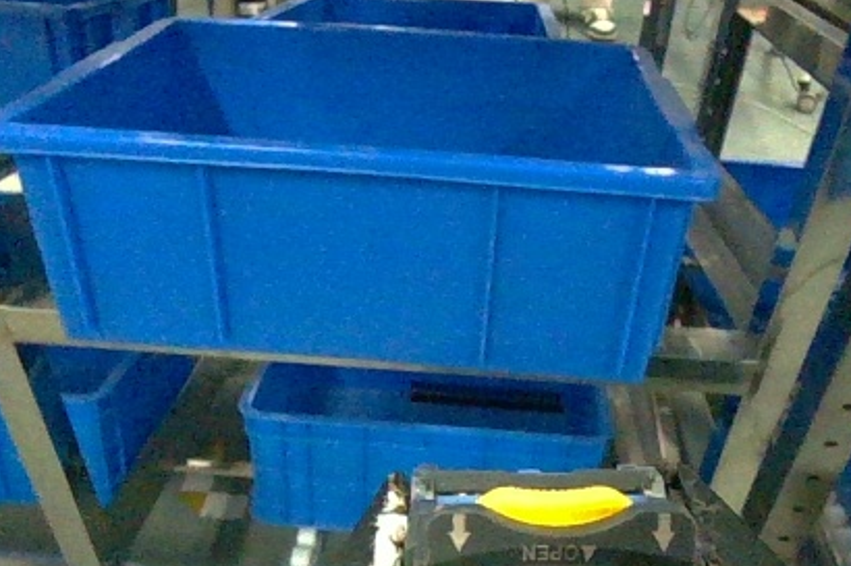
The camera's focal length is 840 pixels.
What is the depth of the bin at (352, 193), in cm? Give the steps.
Real size ≈ 44.3 cm
Edge pixels: (20, 168), (691, 219)
Size in the image = √((691 - 20)² + (219 - 168)²) = 673 px
Distance from the camera = focal length · real size / size in the image = 840 · 44.3 / 673 = 55.3 cm
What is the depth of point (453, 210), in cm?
54.2
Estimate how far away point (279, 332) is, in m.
0.608
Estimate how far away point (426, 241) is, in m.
0.556
